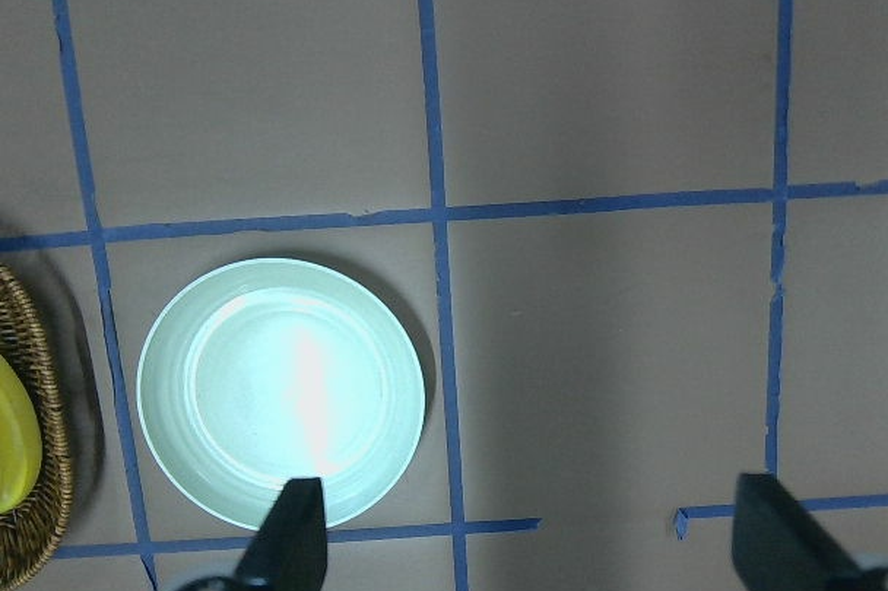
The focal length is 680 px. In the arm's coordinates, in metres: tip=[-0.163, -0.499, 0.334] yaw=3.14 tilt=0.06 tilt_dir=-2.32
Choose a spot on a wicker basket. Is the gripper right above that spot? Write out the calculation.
Wicker basket: pixel (46, 447)
Going straight down, the gripper lands at: (486, 308)
Gap right in the picture ≈ -0.310 m
Gap up in the picture ≈ -0.090 m
Picture right, in the arm's axes = (cos(yaw), sin(yaw)) = (cos(3.14), sin(3.14)) = (-1.000, 0.002)
Picture up, in the arm's axes = (-sin(yaw), cos(yaw)) = (-0.002, -1.000)
Move = gap right × picture right + gap up × picture up = -0.310 × (-1.000, 0.002) + (-0.090) × (-0.002, -1.000) = (0.310, 0.089) m
New position = tip + move = (-0.163, -0.499) + (0.310, 0.089) = (0.147, -0.410) m
Length of the move = √(0.310² + 0.089²) = 0.323 m
Lined up (within 0.02 m)? 0.323 ≥ 0.02, so no
